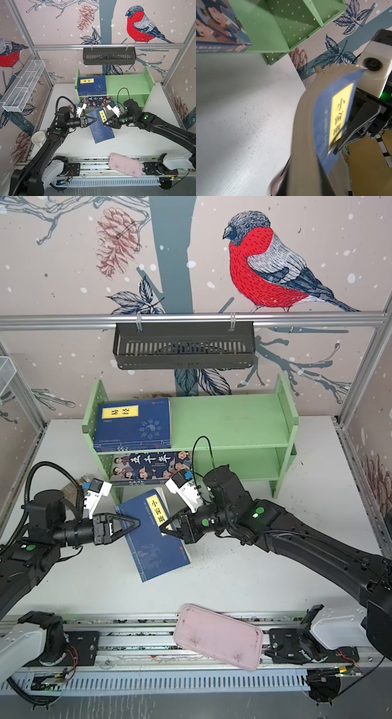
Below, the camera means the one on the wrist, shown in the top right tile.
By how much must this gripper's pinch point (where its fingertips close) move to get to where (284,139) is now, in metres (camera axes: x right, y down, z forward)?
(-0.041, 0.093, 0.319)

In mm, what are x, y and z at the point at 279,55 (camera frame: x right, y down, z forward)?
(-60, -170, 471)

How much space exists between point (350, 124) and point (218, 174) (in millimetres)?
261

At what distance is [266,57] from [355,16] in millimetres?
534

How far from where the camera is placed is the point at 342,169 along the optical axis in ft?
2.47

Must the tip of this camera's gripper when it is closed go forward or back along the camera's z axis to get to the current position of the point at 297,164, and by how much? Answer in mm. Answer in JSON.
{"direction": "back", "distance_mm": 29}

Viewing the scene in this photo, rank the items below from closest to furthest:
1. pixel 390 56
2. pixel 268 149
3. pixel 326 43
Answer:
pixel 390 56, pixel 268 149, pixel 326 43

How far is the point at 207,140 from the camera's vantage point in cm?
23.8

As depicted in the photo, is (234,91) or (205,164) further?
(234,91)

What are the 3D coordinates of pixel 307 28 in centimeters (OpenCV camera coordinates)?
(5.0, -23.8, 39.3)

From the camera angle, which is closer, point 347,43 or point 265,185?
point 265,185

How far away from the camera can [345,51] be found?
2.124 feet

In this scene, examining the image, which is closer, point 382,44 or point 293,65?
point 382,44

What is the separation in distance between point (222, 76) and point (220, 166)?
203 mm

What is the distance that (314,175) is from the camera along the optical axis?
62 mm

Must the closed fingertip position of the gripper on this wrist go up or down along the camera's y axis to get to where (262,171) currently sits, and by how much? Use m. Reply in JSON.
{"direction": "down", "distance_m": 0.130}

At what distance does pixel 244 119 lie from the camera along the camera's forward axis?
317 mm

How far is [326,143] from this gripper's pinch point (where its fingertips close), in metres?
0.03

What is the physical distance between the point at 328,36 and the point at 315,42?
0.09m

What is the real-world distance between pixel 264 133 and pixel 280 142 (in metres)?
0.07

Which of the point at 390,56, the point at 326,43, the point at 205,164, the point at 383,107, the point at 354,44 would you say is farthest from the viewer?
the point at 326,43

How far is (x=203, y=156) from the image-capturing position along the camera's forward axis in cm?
22.4

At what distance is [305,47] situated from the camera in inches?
29.10

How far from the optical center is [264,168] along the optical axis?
30.9 centimetres

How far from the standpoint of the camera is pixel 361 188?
858 mm

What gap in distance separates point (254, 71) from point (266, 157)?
27.6 cm

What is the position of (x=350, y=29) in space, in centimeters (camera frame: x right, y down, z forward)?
(32.6, -37.1, 60.1)
